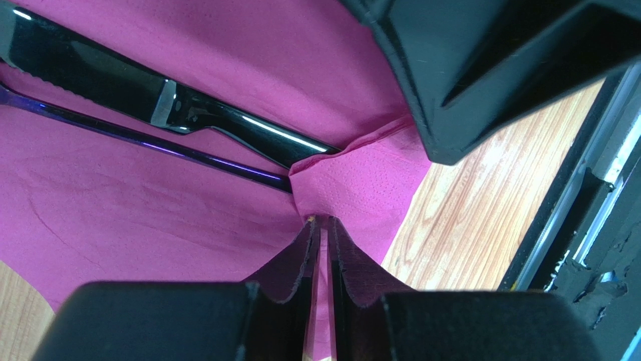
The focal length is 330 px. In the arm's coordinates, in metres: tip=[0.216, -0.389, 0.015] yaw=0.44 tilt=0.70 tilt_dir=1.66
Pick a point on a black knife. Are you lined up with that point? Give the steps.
Black knife: pixel (47, 50)
Where the gripper would land, going straight down: (320, 221)
Gap right in the picture ≈ -0.096 m
Gap up in the picture ≈ 0.070 m
Picture right, in the arm's axes = (cos(yaw), sin(yaw)) = (cos(0.44), sin(0.44)) = (0.905, 0.426)
Picture up, in the arm's axes = (-sin(yaw), cos(yaw)) = (-0.426, 0.905)
Move = gap right × picture right + gap up × picture up = -0.096 × (0.905, 0.426) + 0.070 × (-0.426, 0.905) = (-0.117, 0.022) m
Target = tip + move = (0.216, -0.389) + (-0.117, 0.022) = (0.099, -0.367) m
Length of the move = √((-0.117)² + 0.022²) = 0.119 m
Lined up (within 0.02 m)? 0.119 ≥ 0.02, so no
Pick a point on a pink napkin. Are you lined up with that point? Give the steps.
Pink napkin: pixel (118, 212)
Where the gripper would land, going straight down: (320, 221)
Gap right in the picture ≈ -0.083 m
Gap up in the picture ≈ 0.011 m
Picture right, in the arm's axes = (cos(yaw), sin(yaw)) = (cos(0.44), sin(0.44)) = (0.905, 0.426)
Picture up, in the arm's axes = (-sin(yaw), cos(yaw)) = (-0.426, 0.905)
Move = gap right × picture right + gap up × picture up = -0.083 × (0.905, 0.426) + 0.011 × (-0.426, 0.905) = (-0.080, -0.025) m
Target = tip + move = (0.216, -0.389) + (-0.080, -0.025) = (0.136, -0.414) m
Length of the move = √((-0.080)² + (-0.025)²) = 0.084 m
Lined up (within 0.02 m)? 0.084 ≥ 0.02, so no
